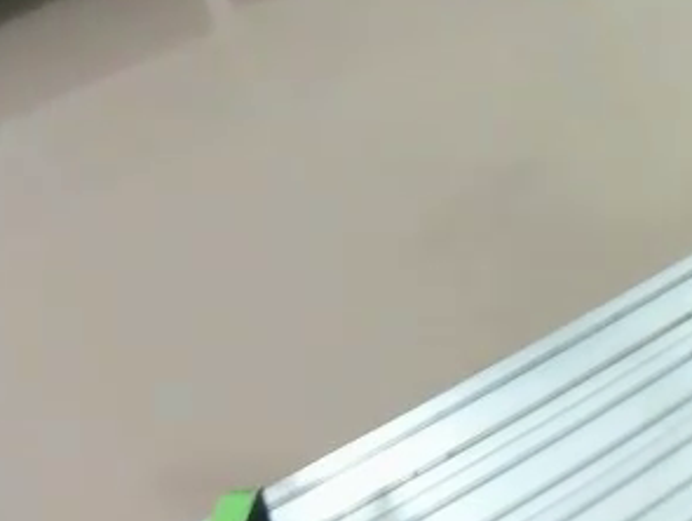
The distance from the camera to the worktop at [449, 118] comes out to 551 mm.
Between the spot at [634, 329] and the spot at [193, 456], the more distant from the lens is the spot at [634, 329].
The distance from the camera to the spot at [231, 78] is 546 mm.
The distance separating the spot at [500, 301] and the worktop at [449, 118] is roughly 125 mm.
